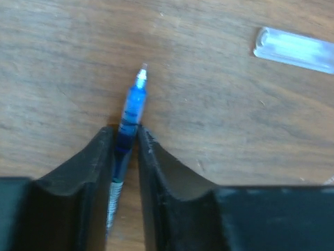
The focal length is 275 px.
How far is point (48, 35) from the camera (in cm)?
14.0
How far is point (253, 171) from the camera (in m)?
0.158
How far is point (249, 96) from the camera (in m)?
0.148
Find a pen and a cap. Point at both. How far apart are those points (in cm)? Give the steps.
Pen: pixel (131, 111), depth ≈ 14.1 cm
Cap: pixel (298, 50), depth ≈ 14.1 cm
Offset across the image ≈ 9.3 cm
Depth offset = 14.1 - 14.1 = 0.0 cm
Straight-line distance = sqrt(offset across the image^2 + depth offset^2) = sqrt(9.3^2 + 0.0^2) = 9.3 cm
